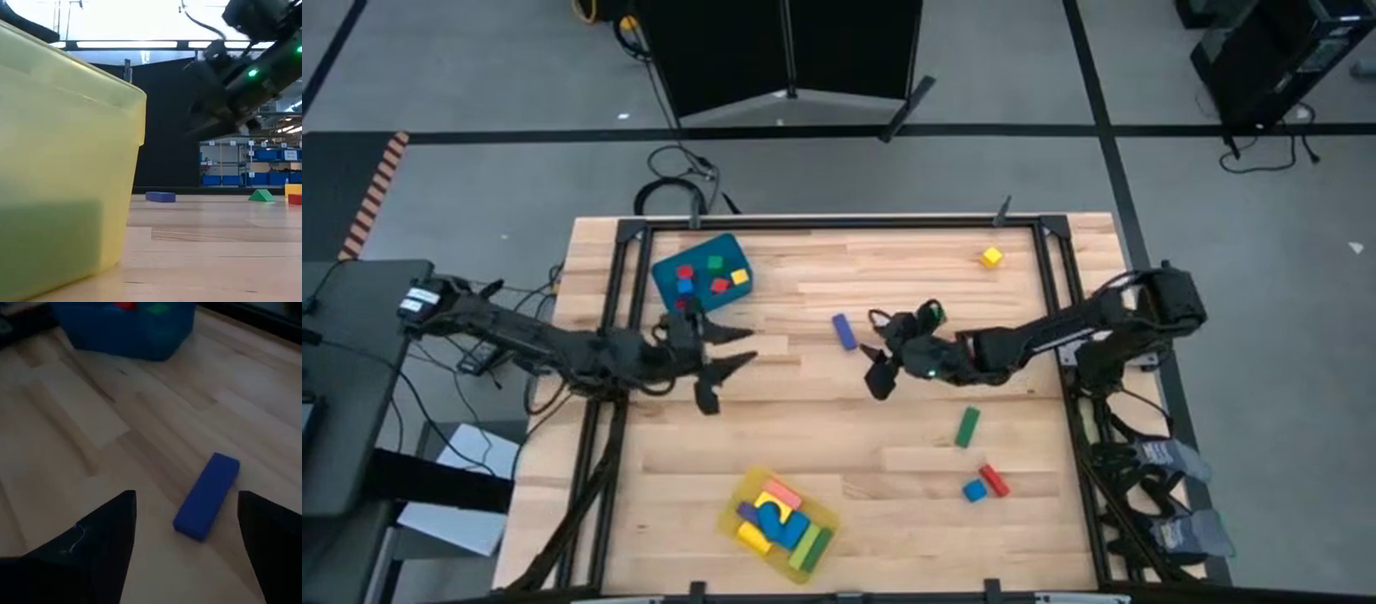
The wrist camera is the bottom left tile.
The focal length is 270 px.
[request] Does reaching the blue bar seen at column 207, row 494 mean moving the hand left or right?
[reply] Right, that's it.
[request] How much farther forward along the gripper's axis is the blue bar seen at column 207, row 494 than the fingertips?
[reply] Roughly 8.9cm ahead of the tips.
